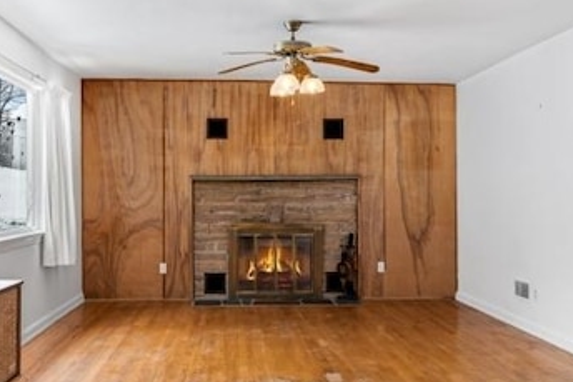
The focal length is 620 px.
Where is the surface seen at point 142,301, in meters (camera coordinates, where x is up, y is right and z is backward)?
(-1.26, -1.65, -7.04)

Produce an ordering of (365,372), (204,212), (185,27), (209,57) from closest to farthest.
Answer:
1. (365,372)
2. (185,27)
3. (209,57)
4. (204,212)

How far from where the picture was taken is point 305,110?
7.30m

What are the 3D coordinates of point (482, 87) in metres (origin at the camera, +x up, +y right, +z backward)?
(1.10, 2.09, -6.77)

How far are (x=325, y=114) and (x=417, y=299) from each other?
2.42 metres

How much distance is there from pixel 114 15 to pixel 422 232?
4342 millimetres

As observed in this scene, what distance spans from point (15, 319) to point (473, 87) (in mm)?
5415

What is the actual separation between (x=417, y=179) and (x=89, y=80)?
3953mm

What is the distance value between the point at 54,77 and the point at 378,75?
339 cm

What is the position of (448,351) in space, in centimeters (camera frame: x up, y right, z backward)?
(-125, 127, -484)

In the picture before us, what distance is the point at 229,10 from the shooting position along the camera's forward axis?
4504mm

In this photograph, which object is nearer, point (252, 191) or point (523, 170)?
point (523, 170)

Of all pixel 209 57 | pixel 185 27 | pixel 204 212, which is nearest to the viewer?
pixel 185 27

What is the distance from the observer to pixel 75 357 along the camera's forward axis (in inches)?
179

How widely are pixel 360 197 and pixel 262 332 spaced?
2431 mm

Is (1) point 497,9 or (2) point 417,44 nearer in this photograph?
(1) point 497,9

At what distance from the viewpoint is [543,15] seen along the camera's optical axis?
186 inches

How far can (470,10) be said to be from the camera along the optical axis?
461 centimetres

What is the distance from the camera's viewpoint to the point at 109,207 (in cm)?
711

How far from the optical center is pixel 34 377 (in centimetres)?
404

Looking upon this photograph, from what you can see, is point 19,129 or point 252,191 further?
point 252,191

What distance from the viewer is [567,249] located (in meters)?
5.06

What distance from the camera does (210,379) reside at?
13.2ft
